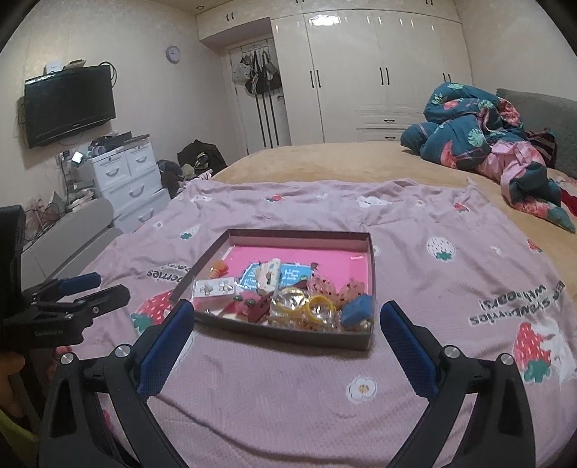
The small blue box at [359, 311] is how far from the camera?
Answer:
0.249 meters or so.
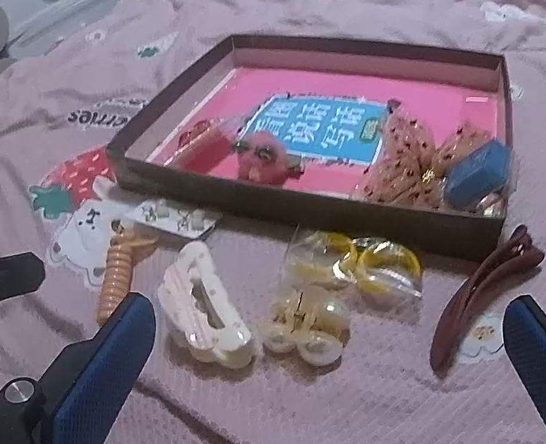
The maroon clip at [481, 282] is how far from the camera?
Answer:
0.225 meters or so.
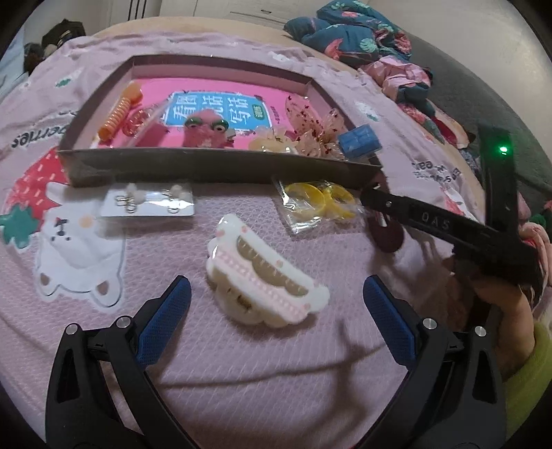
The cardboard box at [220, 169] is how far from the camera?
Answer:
0.149 meters or so.
